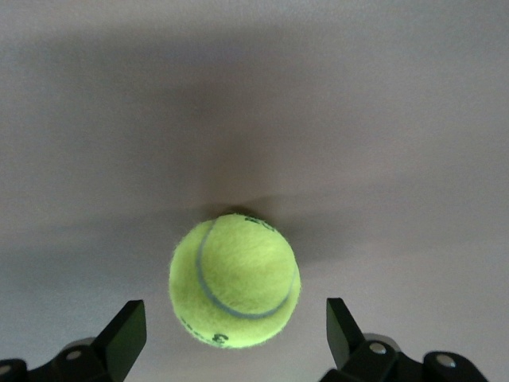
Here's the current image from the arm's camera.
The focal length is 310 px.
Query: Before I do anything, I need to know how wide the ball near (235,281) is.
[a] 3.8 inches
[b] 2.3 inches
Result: [b] 2.3 inches
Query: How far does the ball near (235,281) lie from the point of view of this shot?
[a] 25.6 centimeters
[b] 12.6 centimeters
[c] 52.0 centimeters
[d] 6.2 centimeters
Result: [b] 12.6 centimeters
